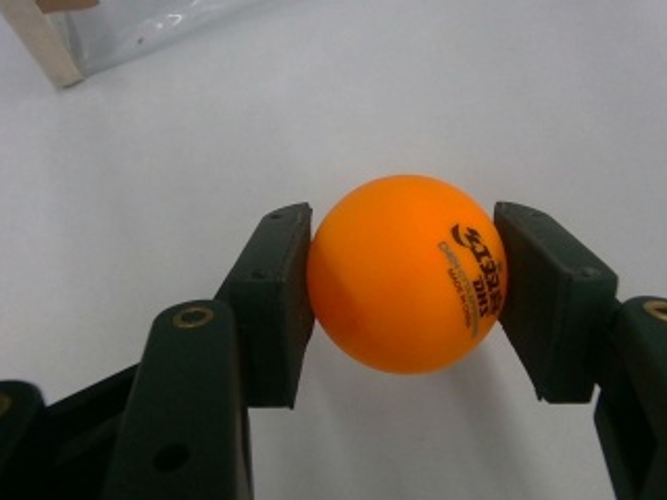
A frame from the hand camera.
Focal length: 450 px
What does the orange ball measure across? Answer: Something like 4.0 cm.
